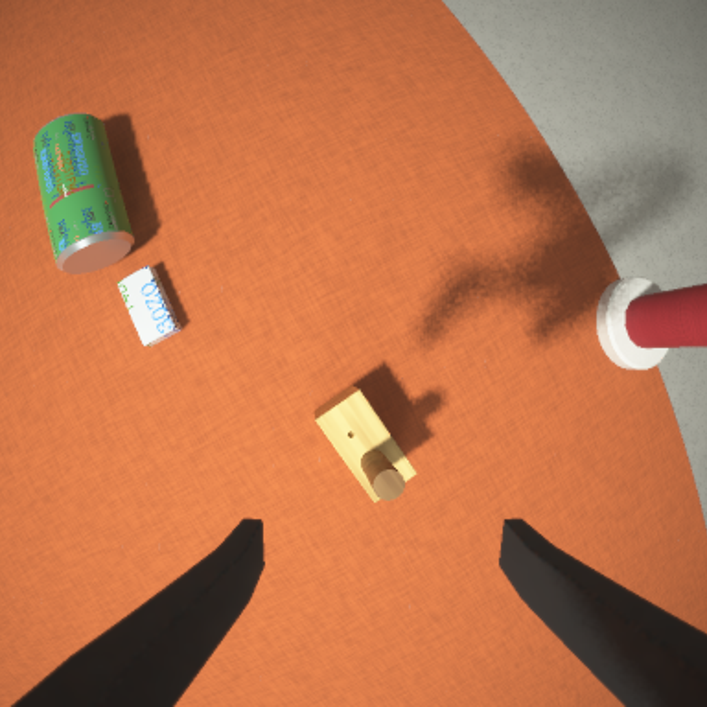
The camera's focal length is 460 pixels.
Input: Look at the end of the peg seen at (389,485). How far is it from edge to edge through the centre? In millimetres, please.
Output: 18
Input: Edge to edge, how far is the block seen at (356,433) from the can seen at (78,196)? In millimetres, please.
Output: 194
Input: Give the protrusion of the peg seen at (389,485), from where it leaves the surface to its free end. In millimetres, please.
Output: 60
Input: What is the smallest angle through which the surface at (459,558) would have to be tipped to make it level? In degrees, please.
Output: 0
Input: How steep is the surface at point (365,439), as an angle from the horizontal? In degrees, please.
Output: 1
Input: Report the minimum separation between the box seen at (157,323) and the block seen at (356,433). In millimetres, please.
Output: 124
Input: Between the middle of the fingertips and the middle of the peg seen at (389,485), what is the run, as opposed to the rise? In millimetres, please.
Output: 24
